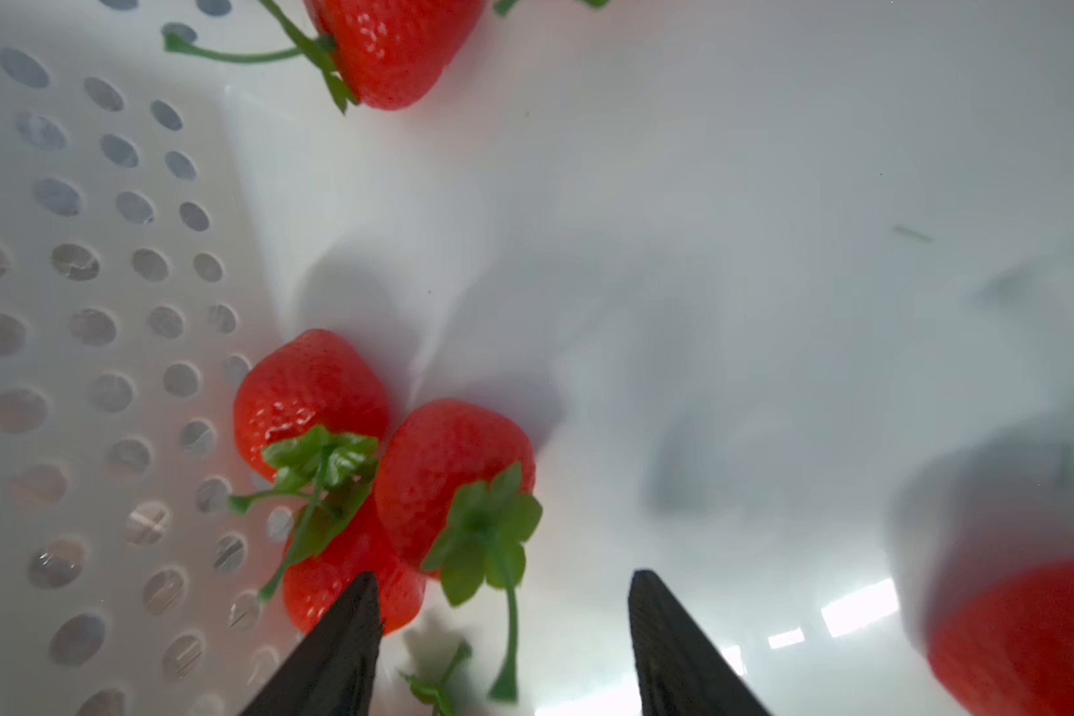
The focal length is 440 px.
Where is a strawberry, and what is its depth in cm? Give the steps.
Pixel: (459, 508)
Opposite edges: (389, 538), (525, 556)
Apparent size = √((525 − 389)² + (556 − 538)²) = 137 px
True size ≈ 3.1 cm
Depth = focal length × true size ÷ apparent size = 440 × 3.1 ÷ 137 = 10.0 cm
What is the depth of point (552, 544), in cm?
12.4
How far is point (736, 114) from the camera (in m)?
0.099
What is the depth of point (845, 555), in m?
0.099
